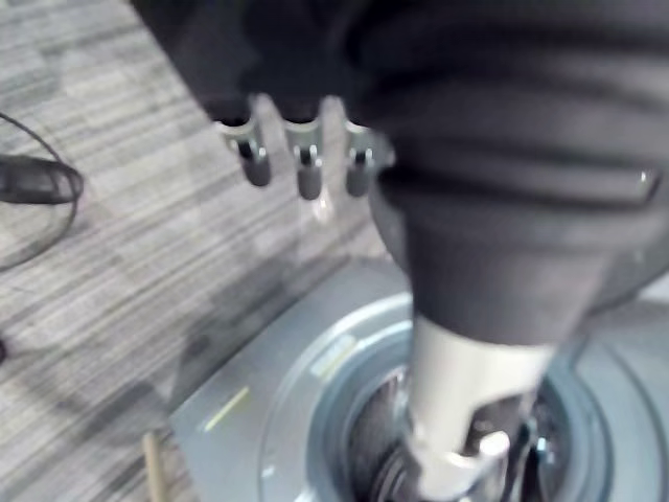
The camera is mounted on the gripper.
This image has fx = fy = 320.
[request] what depth is pixel <93, 472> at
Use inches.
[reply] 21.6 inches
[request] Pixel <97, 143> — depth (inches)?
[reply] 19.2 inches
[request] Estimate the distance that separates pixel <465, 313> and pixel <122, 268>. Use inches.
[reply] 24.3 inches
[request] So how much further back is pixel <253, 271> than pixel <321, 363>, then (inches)?
[reply] 5.5 inches
[request] Tell me the distance between pixel <93, 472> and pixel <135, 69>. Use inches.
[reply] 27.0 inches
[request] How far does the camera sit from pixel <135, 69> (inches)?
[reply] 19.6 inches
[request] Pixel <122, 268> or pixel <465, 313>, farther from camera?
[reply] pixel <122, 268>
